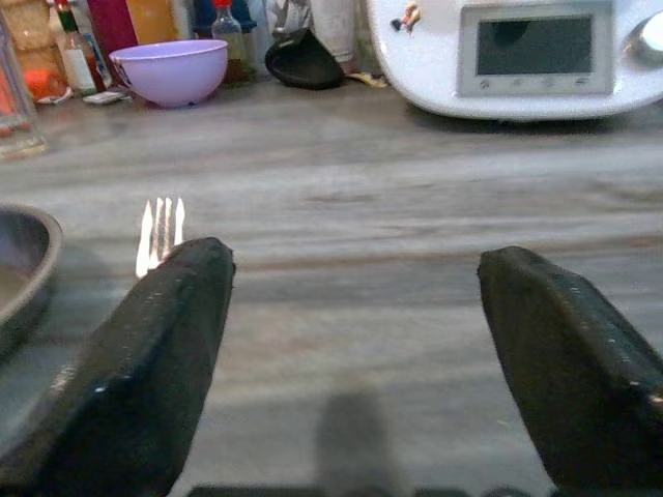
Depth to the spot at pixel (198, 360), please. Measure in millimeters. approximately 75 mm
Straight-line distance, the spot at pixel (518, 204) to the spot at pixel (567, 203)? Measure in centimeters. approximately 2.8 cm
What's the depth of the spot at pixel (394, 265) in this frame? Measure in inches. approximately 8.2 in
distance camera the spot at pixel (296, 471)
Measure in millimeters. approximately 125 mm
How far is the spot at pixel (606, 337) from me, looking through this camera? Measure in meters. approximately 0.064 m
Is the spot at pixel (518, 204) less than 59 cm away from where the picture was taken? yes
